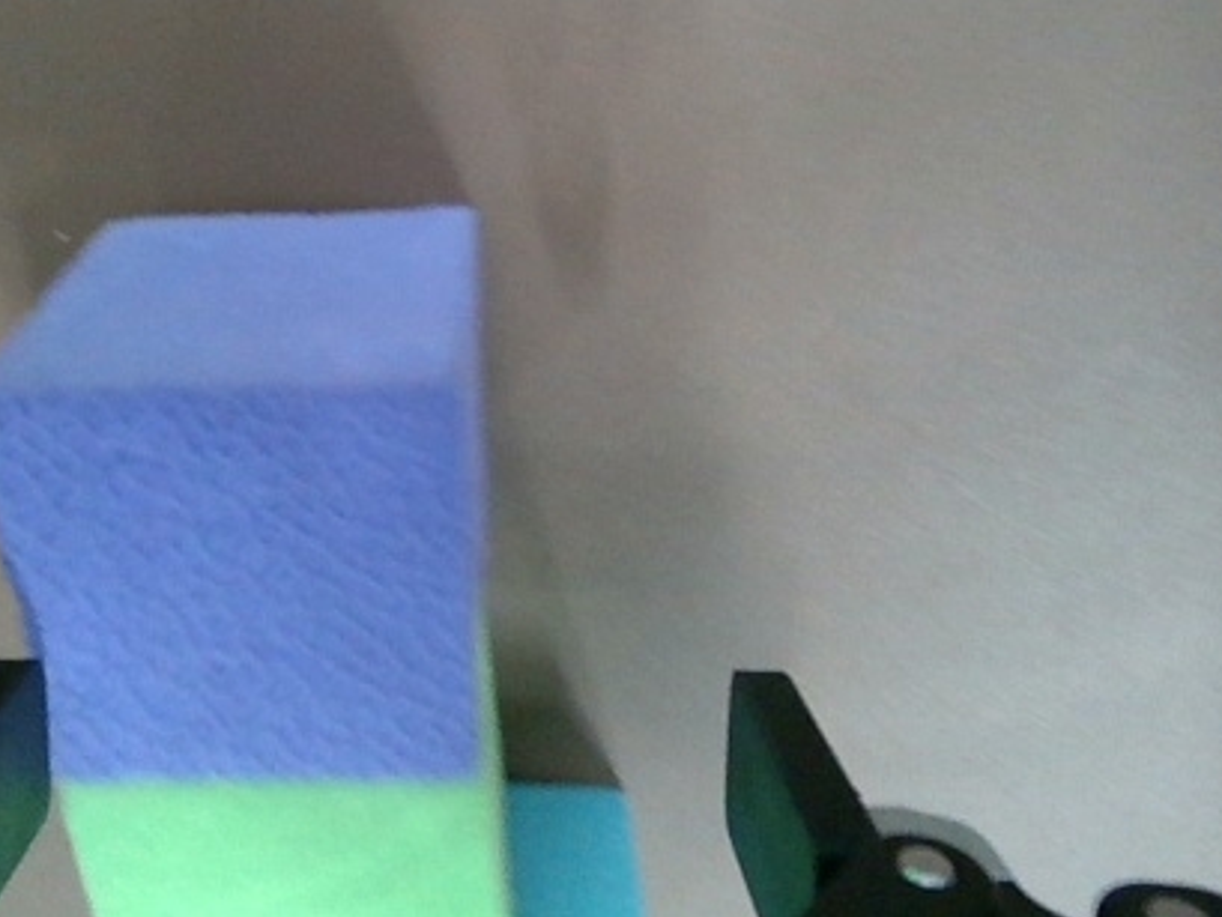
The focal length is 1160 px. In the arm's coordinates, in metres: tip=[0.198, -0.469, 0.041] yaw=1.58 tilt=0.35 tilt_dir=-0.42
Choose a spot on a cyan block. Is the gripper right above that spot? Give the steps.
Cyan block: at (584, 903)
Where the gripper would land: (390, 728)
Error right in the picture: about 0.027 m
Error up in the picture: about -0.083 m
Picture right, in the arm's axes = (cos(yaw), sin(yaw)) = (cos(1.58), sin(1.58)) = (-0.009, 1.000)
Picture up, in the arm's axes = (-sin(yaw), cos(yaw)) = (-1.000, -0.009)
Move = error right * picture right + error up * picture up = 0.027 * (-0.009, 1.000) + (-0.083) * (-1.000, -0.009) = (0.083, 0.028) m
Goal = tip + move = (0.198, -0.469) + (0.083, 0.028) = (0.281, -0.441) m
Distance to move = sqrt(0.083^2 + 0.028^2) = 0.088 m
Lined up (within 0.02 m)? 0.088 >= 0.02, so no
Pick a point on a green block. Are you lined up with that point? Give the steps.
Green block: at (291, 876)
Where the gripper would land: (390, 728)
Error right in the picture: about -0.013 m
Error up in the picture: about -0.019 m
Picture right, in the arm's axes = (cos(yaw), sin(yaw)) = (cos(1.58), sin(1.58)) = (-0.009, 1.000)
Picture up, in the arm's axes = (-sin(yaw), cos(yaw)) = (-1.000, -0.009)
Move = error right * picture right + error up * picture up = -0.013 * (-0.009, 1.000) + (-0.019) * (-1.000, -0.009) = (0.019, -0.013) m
Goal = tip + move = (0.198, -0.469) + (0.019, -0.013) = (0.217, -0.482) m
Distance to move = sqrt(0.019^2 + (-0.013)^2) = 0.023 m
Lined up (within 0.02 m)? 0.023 >= 0.02, so no
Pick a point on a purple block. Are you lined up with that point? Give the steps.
Purple block: at (246, 461)
Where the gripper would land: (390, 728)
Error right in the picture: about -0.013 m
Error up in the picture: about 0.050 m
Picture right, in the arm's axes = (cos(yaw), sin(yaw)) = (cos(1.58), sin(1.58)) = (-0.009, 1.000)
Picture up, in the arm's axes = (-sin(yaw), cos(yaw)) = (-1.000, -0.009)
Move = error right * picture right + error up * picture up = -0.013 * (-0.009, 1.000) + 0.050 * (-1.000, -0.009) = (-0.050, -0.013) m
Goal = tip + move = (0.198, -0.469) + (-0.050, -0.013) = (0.148, -0.482) m
Distance to move = sqrt((-0.050)^2 + (-0.013)^2) = 0.052 m
Lined up (within 0.02 m)? 0.052 >= 0.02, so no
